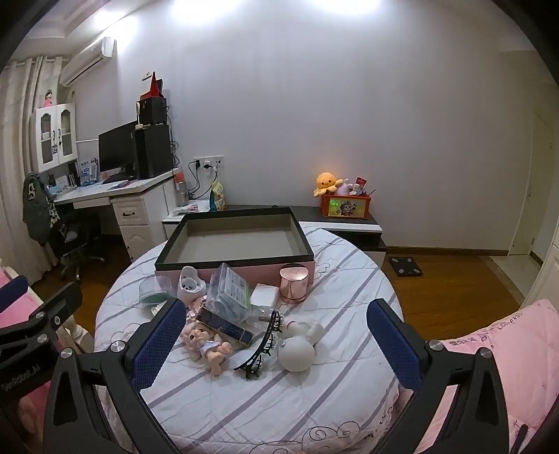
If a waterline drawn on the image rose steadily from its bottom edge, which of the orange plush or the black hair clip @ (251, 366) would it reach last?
the orange plush
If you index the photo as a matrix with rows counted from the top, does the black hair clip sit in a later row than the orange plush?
yes
